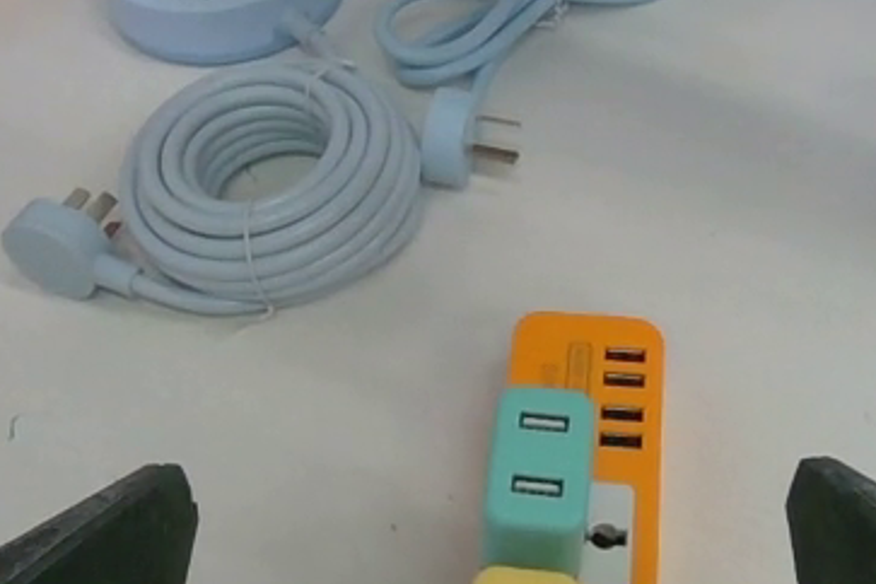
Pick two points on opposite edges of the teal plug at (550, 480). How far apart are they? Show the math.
Actual span ≈ 2.5 cm
Edge pixels: (487, 473), (590, 486)
Span in the image = √((590 − 487)² + (486 − 473)²) = 104 px
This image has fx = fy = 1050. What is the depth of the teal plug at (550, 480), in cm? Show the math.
Depth = focal length × actual span ÷ span in the image = 1050 × 2.5 ÷ 104 = 25.2 cm
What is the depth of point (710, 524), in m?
0.330
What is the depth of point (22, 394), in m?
0.360
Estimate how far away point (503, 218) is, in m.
0.405
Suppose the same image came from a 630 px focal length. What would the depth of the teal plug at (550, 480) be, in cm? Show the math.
Depth = focal length × actual span ÷ span in the image = 630 × 2.5 ÷ 104 = 15.1 cm
